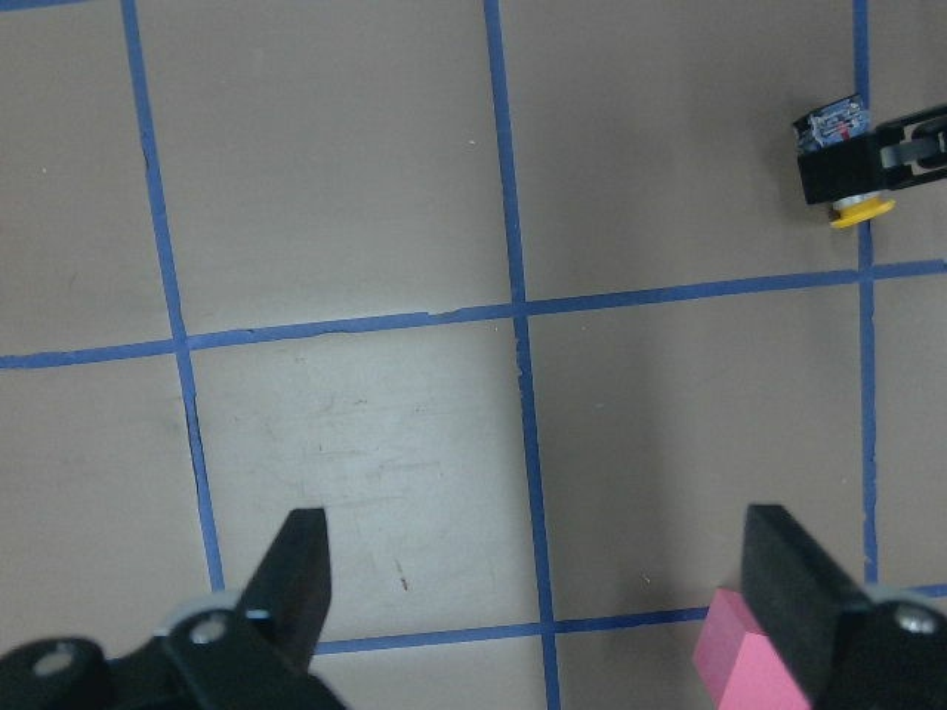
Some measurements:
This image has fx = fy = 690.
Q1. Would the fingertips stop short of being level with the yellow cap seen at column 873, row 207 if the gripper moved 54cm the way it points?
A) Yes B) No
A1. B

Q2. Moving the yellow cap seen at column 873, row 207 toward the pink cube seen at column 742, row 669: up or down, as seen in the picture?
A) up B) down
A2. B

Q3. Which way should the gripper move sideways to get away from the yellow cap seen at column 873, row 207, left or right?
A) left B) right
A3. A

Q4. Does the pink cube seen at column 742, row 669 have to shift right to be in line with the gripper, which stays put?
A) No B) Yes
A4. A

